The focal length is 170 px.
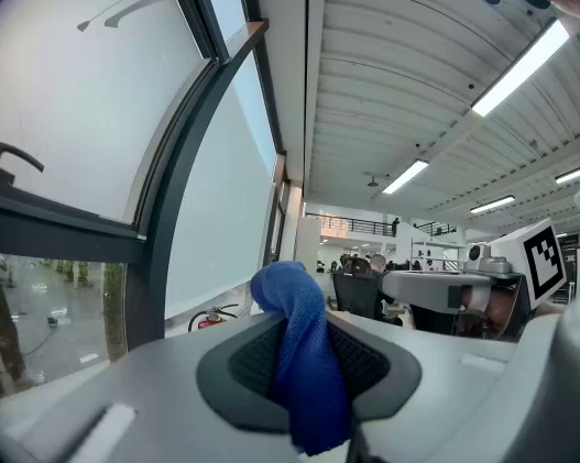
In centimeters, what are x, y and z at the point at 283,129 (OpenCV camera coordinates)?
(-9.9, -132.6, 195.3)

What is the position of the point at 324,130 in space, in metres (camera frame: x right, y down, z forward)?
(0.475, -1.464, 2.139)

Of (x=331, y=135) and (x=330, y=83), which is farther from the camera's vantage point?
(x=331, y=135)

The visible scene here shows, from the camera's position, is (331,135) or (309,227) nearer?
(331,135)

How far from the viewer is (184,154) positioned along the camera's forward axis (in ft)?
1.529

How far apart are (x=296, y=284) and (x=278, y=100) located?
2017 mm

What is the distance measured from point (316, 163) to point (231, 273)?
2.568m

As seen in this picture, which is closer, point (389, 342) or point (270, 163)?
point (389, 342)

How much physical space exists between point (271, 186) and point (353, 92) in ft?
5.052

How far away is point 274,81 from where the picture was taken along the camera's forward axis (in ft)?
4.211

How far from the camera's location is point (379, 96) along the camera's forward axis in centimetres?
139.3

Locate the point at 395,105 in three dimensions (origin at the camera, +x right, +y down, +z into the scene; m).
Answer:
(1.206, -1.488, 1.432)

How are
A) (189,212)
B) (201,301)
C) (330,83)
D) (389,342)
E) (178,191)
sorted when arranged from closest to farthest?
(389,342) → (178,191) → (189,212) → (201,301) → (330,83)

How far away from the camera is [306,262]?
289.5 cm

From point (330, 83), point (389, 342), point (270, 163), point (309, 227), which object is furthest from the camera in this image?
point (309, 227)

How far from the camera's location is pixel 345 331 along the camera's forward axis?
7.7 cm

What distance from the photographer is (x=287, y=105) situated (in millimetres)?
1562

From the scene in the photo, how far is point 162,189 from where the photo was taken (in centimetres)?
42.3

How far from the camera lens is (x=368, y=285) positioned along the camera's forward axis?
1274 millimetres

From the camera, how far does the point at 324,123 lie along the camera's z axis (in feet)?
6.627

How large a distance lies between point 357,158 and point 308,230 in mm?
1558

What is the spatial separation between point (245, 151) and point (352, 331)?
138.8 centimetres

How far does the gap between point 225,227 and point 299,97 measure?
1.506 meters
